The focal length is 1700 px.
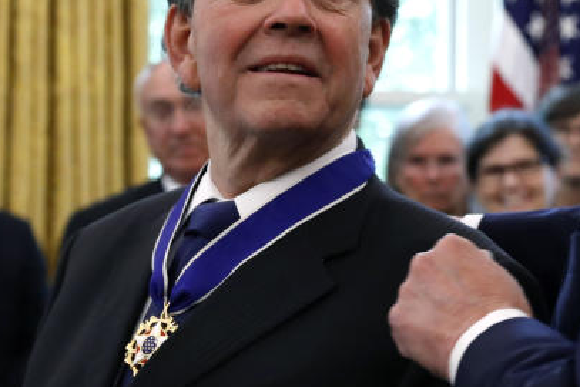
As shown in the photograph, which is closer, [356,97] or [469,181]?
[356,97]

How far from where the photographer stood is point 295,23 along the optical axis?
2117mm

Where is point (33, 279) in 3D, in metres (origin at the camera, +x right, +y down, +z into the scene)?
(-0.84, 0.28, 5.66)

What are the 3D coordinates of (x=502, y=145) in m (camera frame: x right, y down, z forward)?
(0.69, -0.15, 5.49)

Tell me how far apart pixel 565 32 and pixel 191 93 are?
4736mm

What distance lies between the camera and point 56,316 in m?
2.39

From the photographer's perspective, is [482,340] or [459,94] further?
[459,94]

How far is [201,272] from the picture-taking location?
2130 millimetres

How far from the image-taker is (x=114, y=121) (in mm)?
6704

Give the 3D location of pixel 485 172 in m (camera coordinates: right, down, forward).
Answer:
(0.63, -0.07, 5.52)

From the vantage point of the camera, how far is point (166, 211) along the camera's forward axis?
2458mm

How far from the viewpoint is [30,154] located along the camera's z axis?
21.6ft

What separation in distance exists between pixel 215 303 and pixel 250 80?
0.29 meters

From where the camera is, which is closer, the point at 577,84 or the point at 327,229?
the point at 327,229

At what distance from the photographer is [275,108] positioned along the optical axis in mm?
2115

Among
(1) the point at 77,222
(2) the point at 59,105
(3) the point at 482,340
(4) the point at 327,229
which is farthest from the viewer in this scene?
(2) the point at 59,105

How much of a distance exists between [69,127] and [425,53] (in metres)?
1.84

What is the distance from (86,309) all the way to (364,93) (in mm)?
481

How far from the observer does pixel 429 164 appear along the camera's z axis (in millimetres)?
5621

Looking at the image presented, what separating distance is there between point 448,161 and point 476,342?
4.00m

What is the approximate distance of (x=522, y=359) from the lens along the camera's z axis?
5.18ft

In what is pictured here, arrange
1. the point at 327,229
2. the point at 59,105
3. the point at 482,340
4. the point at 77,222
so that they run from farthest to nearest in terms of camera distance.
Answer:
the point at 59,105, the point at 77,222, the point at 327,229, the point at 482,340

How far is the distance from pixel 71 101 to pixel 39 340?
4273 mm
